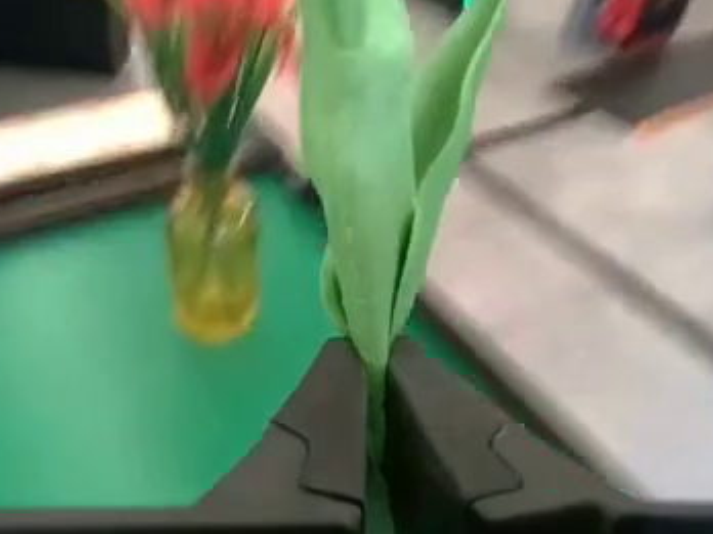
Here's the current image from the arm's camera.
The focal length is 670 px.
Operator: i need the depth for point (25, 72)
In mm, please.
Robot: Around 2388 millimeters.
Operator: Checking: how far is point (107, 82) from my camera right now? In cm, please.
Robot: Maybe 240.2 centimeters.
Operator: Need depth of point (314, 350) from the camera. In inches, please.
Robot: Around 18.8 inches.
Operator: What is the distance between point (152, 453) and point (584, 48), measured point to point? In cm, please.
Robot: It comes to 312.6 centimeters.
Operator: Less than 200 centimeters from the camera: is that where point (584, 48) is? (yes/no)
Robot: No.
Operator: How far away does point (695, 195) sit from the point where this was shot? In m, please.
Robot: Roughly 2.295 meters from the viewpoint.
